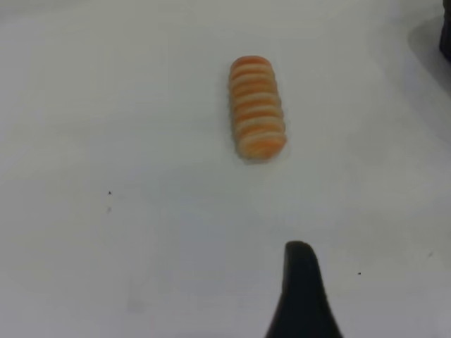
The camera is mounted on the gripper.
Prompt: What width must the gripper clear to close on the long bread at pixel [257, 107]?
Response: 2.6 inches

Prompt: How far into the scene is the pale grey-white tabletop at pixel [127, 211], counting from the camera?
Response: 19.6 inches

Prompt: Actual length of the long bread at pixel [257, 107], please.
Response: 5.5 inches

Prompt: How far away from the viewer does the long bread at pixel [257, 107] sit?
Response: 20.6 inches

